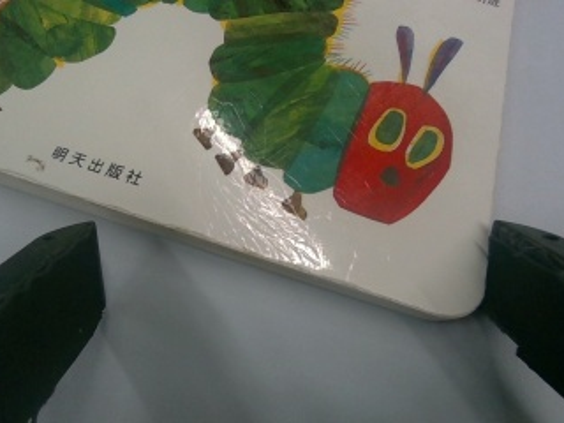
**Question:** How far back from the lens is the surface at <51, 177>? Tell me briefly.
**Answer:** Roughly 3.4 in.

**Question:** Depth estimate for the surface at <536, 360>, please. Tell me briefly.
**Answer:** About 3.0 in from the camera.

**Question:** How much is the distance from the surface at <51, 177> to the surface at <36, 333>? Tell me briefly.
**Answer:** Roughly 1.6 in.

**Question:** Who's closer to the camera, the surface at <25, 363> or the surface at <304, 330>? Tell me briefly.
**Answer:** The surface at <25, 363>, it seems.

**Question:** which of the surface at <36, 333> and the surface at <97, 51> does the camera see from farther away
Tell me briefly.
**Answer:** The surface at <97, 51> is farther.

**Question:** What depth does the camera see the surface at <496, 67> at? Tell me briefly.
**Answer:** Roughly 4.5 in from the viewpoint.

